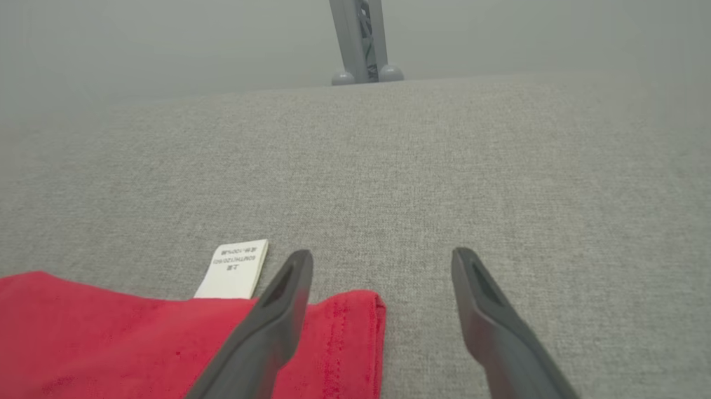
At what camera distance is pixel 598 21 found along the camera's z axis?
0.453 metres

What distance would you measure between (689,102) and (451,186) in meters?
0.165

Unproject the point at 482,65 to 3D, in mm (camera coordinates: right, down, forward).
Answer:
(191, -201, 524)

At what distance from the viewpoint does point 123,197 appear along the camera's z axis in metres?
0.206

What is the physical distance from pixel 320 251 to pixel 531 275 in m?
0.087

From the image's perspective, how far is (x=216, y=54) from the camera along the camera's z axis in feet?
1.867

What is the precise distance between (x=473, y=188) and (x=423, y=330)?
0.077 m

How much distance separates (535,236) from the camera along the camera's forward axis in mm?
139

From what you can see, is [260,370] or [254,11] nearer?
[260,370]

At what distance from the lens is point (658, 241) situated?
13.0 cm

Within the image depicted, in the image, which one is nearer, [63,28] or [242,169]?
[242,169]

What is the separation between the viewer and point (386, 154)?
19.6 cm

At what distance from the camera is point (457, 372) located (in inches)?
4.16

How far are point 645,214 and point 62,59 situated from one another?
800 mm

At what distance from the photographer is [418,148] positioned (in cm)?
19.6

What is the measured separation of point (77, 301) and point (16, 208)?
0.131 m

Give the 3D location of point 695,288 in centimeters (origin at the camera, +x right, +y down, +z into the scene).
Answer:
(12.6, 3.3, 11.5)

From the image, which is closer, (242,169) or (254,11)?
(242,169)

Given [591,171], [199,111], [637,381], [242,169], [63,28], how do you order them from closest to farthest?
[637,381] → [591,171] → [242,169] → [199,111] → [63,28]

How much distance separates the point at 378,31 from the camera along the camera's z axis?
0.516m

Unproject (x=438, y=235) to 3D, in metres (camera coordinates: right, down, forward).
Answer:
(0.036, 0.016, 0.147)

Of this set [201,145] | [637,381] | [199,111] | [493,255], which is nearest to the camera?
[637,381]

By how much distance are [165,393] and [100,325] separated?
42mm
